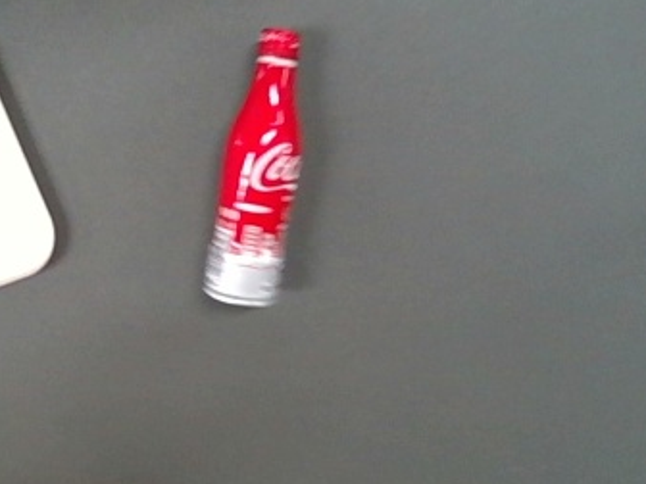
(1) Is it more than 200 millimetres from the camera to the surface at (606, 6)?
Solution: yes
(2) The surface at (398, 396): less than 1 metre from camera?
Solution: yes
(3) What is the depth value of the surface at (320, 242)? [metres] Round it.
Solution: It's about 0.55 metres away.
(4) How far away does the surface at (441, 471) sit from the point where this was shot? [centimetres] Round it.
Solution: Around 59 centimetres.
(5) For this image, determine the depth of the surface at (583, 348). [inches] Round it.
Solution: I'd estimate 23 inches.
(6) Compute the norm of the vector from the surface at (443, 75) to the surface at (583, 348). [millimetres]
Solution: Just about 228 millimetres.
